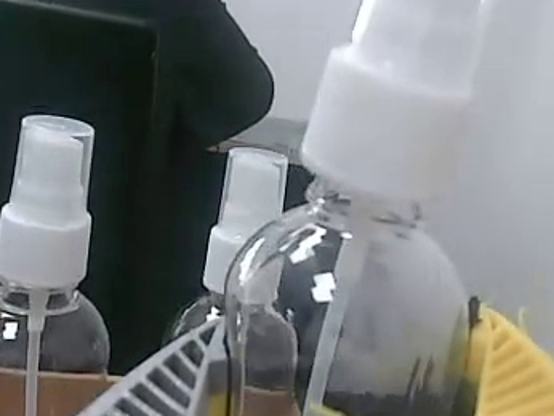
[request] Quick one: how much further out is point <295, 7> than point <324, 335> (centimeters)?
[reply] 142.1 centimetres.
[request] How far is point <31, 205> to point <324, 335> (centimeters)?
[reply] 10.1 centimetres.
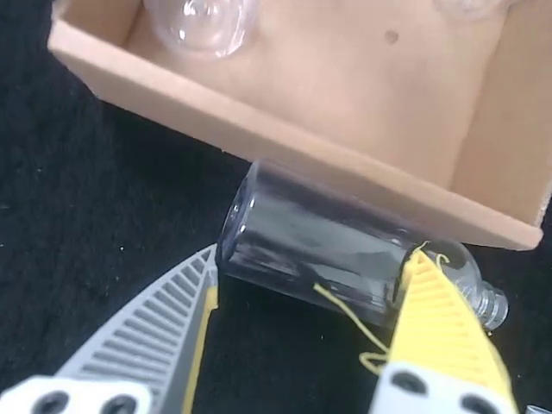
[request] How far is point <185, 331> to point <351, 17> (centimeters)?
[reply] 14.4 centimetres.
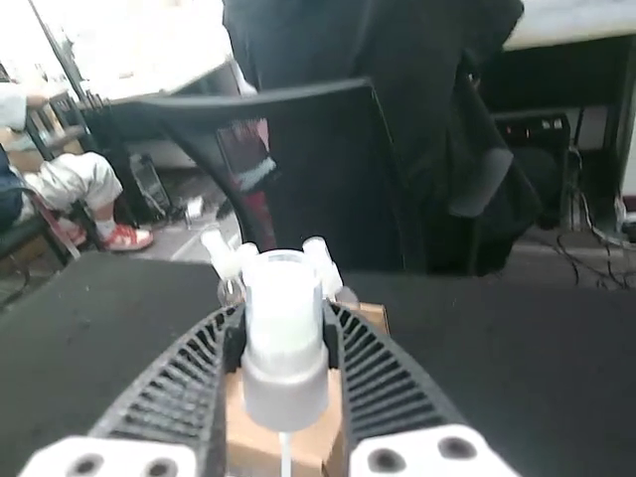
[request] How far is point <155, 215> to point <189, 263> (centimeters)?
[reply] 139.0 centimetres.
